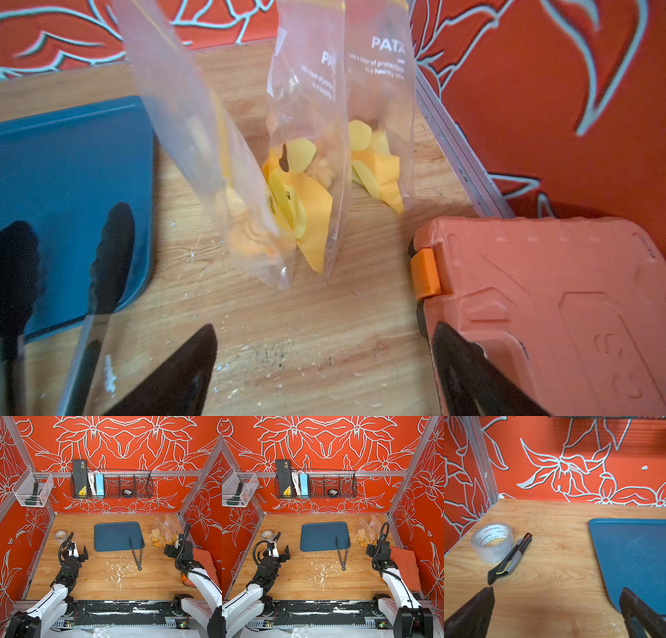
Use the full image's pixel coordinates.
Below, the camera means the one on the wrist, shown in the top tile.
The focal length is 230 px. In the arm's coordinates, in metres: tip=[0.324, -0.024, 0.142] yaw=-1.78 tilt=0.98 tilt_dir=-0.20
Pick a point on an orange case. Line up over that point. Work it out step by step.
Orange case: pixel (559, 305)
Where the gripper would land: (327, 341)
Gap right in the image ≈ 0.166 m
Gap up in the image ≈ 0.021 m
Image right, in the arm's axes = (cos(yaw), sin(yaw)) = (cos(-1.78), sin(-1.78)) = (-0.208, -0.978)
Image up, in the arm's axes = (-sin(yaw), cos(yaw)) = (0.978, -0.208)
Move = gap right × image right + gap up × image up = 0.166 × (-0.208, -0.978) + 0.021 × (0.978, -0.208) = (-0.014, -0.167) m
New position = tip + move = (0.324, -0.024) + (-0.014, -0.167) = (0.310, -0.191) m
Length of the move = √((-0.014)² + (-0.167)²) = 0.168 m
Lined up before moving (within 0.02 m)? 0.168 ≥ 0.02, so no
